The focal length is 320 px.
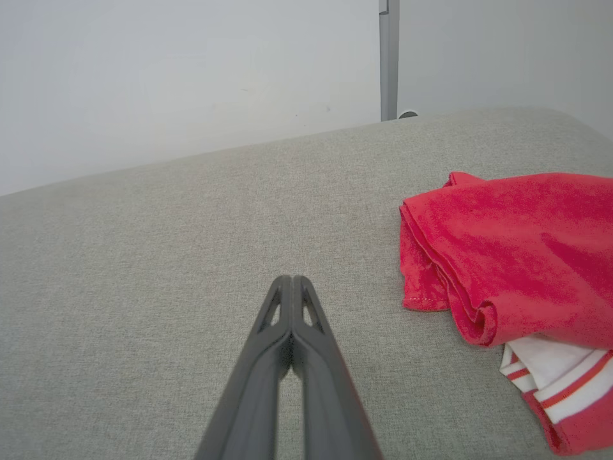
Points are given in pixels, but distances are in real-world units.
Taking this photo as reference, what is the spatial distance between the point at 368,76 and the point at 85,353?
0.597 meters

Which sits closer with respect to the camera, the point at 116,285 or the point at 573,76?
the point at 116,285

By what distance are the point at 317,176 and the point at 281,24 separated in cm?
34.4

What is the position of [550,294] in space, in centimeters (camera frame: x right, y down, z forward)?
(14.0, 3.7, 18.5)

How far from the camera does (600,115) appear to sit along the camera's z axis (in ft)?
2.378

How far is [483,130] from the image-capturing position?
38.9 cm

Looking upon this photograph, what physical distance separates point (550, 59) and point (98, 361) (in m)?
0.895

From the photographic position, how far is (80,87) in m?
0.590

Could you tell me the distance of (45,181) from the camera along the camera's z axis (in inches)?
28.81

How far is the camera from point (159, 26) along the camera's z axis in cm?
52.6

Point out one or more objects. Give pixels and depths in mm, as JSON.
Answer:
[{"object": "garment", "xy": [550, 255], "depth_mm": 202}]

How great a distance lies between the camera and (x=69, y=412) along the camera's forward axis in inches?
8.31

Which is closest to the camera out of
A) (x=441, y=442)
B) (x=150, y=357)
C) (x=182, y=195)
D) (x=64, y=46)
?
(x=441, y=442)

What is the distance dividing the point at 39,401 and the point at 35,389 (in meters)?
0.013

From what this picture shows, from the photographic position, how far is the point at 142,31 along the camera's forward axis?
1.736 ft

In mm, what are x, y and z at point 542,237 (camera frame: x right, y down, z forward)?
(155, 5, 213)

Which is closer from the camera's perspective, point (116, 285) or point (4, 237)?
point (116, 285)

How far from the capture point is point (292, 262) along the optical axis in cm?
26.7
